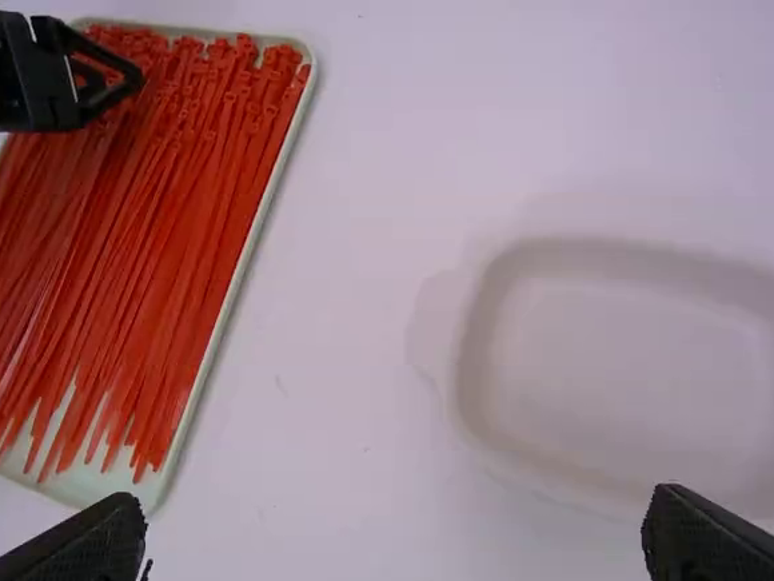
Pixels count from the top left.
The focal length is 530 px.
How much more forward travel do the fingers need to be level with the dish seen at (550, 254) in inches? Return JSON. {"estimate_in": 8.7}
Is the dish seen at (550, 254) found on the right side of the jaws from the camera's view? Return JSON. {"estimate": true}
